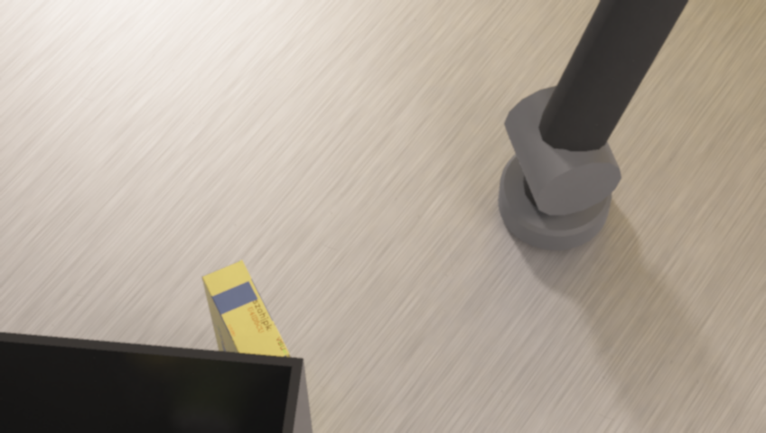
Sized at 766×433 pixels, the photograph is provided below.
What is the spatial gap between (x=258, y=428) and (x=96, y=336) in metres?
0.233

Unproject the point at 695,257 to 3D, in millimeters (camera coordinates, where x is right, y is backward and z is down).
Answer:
(305, -1471, 40)

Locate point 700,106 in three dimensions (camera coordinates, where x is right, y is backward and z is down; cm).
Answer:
(33.0, -156.4, -11.4)

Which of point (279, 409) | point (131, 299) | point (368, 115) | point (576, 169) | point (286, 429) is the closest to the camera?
point (286, 429)

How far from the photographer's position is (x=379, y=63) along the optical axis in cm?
159.7

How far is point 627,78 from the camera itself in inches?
50.71

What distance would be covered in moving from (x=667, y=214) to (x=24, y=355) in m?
0.649

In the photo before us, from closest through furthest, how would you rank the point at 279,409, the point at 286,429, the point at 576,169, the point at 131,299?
the point at 286,429 < the point at 279,409 < the point at 576,169 < the point at 131,299

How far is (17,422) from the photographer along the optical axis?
1328 millimetres

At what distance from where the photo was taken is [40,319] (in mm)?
1442

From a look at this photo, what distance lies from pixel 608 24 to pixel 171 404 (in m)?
0.483

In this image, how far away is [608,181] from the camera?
1402 mm

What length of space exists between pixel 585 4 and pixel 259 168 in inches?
15.94

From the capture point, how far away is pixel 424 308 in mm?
1444

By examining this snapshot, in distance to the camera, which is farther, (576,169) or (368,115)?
(368,115)

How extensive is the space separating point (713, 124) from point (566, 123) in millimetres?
270

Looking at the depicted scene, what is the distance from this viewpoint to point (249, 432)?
1294 millimetres

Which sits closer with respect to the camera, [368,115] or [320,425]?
[320,425]

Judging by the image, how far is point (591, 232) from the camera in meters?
1.463

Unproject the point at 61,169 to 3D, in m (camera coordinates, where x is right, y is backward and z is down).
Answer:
(-0.326, -1.531, -0.048)

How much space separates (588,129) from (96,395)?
48.8 cm

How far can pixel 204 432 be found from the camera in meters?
1.304

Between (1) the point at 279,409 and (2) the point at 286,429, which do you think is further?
(1) the point at 279,409
